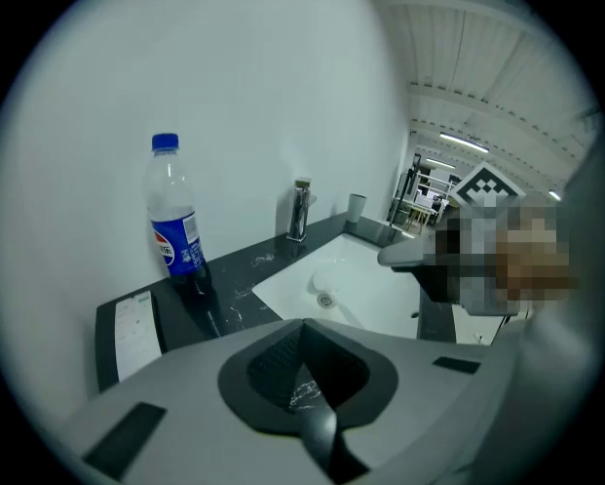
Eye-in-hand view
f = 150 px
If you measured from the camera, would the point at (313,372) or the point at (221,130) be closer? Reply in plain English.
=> The point at (313,372) is closer.
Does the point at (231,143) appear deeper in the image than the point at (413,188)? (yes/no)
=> No.
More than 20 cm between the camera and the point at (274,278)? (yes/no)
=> Yes.
